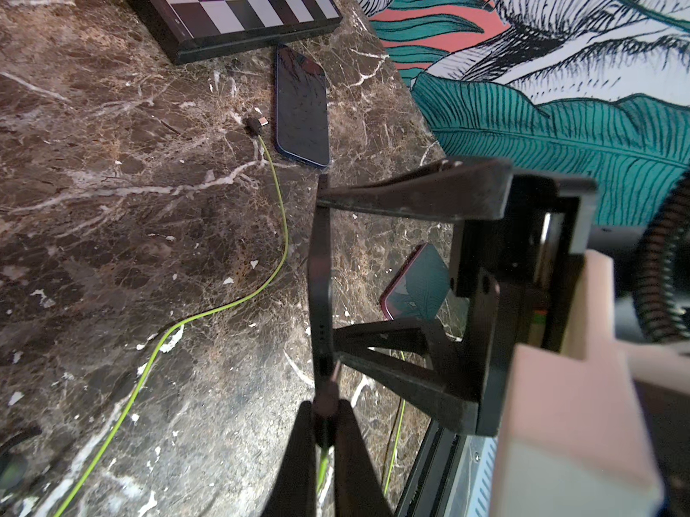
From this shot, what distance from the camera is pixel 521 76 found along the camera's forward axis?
1.693 ft

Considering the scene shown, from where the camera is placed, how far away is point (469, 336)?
5.72 inches

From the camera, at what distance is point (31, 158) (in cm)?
17.4

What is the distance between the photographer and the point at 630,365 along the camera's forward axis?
0.065 meters

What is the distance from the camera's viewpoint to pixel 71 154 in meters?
0.189

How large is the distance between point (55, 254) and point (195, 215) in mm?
91

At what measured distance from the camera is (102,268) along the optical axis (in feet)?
0.605

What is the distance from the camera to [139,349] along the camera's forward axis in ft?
0.613

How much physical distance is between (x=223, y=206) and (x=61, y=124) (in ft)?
0.392

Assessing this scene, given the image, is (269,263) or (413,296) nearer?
(269,263)

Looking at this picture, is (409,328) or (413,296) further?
(413,296)

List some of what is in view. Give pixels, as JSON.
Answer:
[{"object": "yellow-green earphone cord", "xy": [323, 468]}]

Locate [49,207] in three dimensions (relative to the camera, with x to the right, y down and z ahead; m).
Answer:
(-0.192, -0.031, 0.174)

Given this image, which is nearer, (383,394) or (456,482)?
(383,394)

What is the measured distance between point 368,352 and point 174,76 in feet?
0.929

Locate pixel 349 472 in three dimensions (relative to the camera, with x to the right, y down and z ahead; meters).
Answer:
(0.001, 0.045, 0.067)

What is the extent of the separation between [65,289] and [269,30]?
0.310 metres

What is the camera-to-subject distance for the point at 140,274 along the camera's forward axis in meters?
0.198
